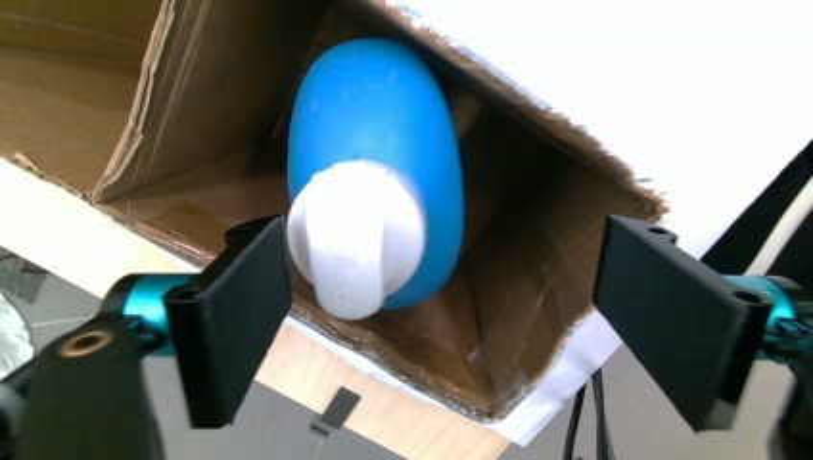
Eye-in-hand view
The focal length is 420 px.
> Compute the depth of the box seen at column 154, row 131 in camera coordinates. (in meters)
Around 0.135 meters
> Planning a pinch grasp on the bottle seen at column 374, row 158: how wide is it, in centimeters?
Around 5.1 centimeters
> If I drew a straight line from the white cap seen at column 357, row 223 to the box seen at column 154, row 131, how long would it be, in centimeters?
Around 9.0 centimeters
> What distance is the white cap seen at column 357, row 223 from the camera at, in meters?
Around 0.090 meters
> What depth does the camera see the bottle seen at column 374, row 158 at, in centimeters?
Around 10.8 centimeters
